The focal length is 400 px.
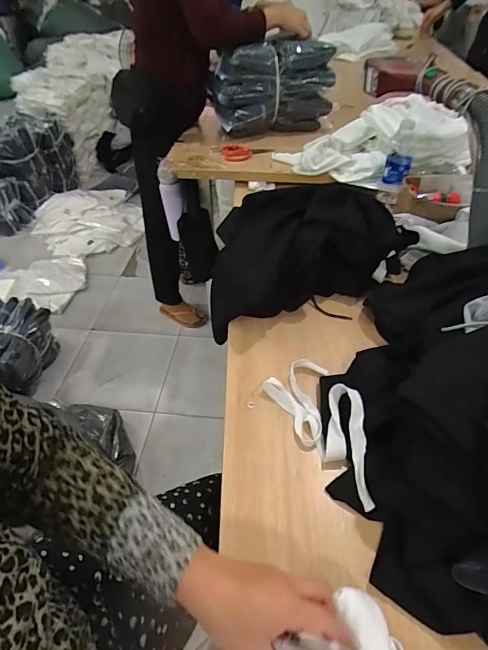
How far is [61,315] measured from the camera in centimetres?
175.8

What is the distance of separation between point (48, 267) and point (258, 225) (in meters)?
1.474

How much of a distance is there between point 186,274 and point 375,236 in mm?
845

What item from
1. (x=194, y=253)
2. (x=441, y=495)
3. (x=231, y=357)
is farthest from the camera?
(x=194, y=253)

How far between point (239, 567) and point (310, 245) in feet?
1.748

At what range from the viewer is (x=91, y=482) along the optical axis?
355 millimetres

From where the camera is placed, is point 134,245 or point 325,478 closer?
point 325,478

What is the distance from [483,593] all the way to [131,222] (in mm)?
2185

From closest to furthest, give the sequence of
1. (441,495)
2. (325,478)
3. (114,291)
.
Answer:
(441,495)
(325,478)
(114,291)

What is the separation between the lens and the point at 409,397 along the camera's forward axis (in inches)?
17.09

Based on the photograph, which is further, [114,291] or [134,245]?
[134,245]

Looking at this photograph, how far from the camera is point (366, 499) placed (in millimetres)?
487

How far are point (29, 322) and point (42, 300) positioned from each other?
37.9 centimetres

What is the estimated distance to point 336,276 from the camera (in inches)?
29.71

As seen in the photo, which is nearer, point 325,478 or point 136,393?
point 325,478

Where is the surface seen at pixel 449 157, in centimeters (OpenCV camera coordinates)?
(51.9, -42.4, 101.3)

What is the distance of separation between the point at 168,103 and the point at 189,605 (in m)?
1.218

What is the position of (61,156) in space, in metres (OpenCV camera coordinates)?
(-1.055, -0.976, 2.326)

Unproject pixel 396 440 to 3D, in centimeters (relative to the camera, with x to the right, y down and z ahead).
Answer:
(18.3, 13.9, 48.3)

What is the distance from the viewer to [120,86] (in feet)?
3.756

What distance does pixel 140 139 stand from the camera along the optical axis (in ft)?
4.080

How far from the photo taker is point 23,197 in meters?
2.210

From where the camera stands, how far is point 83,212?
2213mm
